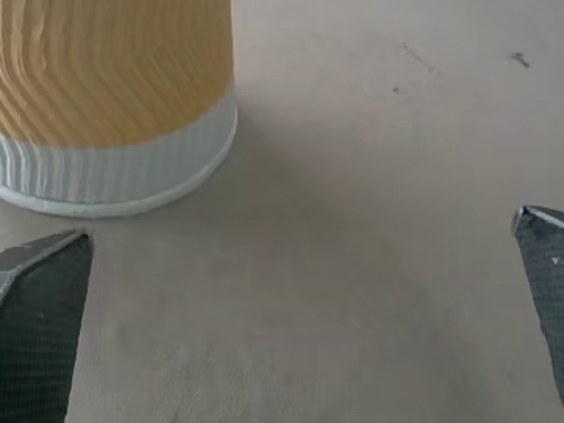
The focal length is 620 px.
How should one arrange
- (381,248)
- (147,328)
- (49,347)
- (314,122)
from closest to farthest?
(49,347) < (147,328) < (381,248) < (314,122)

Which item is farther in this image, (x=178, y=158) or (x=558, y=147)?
(x=558, y=147)

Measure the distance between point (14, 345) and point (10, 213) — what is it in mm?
81

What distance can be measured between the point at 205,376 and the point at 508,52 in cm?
16.1

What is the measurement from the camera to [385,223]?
0.153m

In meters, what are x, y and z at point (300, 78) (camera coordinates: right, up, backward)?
(0.006, 0.041, -0.191)

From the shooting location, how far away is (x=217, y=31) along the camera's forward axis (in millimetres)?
146

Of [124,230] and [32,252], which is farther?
[124,230]

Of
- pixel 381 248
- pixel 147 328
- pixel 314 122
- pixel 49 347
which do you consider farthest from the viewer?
pixel 314 122

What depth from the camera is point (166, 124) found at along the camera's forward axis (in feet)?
0.462

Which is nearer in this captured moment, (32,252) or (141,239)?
(32,252)

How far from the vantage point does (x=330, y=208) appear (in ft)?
0.508

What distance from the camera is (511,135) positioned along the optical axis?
18.5 centimetres

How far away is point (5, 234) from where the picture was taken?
13.6 cm

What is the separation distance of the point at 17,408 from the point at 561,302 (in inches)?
2.82

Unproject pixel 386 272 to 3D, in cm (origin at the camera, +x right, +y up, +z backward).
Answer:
(2.4, -1.4, -14.3)

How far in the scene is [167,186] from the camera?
14.9 cm

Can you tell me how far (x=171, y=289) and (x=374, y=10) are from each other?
14.1 centimetres

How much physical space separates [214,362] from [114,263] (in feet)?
0.108

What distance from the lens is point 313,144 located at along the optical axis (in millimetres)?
170

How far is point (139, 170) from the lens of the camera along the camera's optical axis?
143 mm

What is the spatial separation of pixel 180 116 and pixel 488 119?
0.097m

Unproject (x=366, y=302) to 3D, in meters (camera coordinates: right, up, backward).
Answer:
(0.018, -0.020, -0.137)
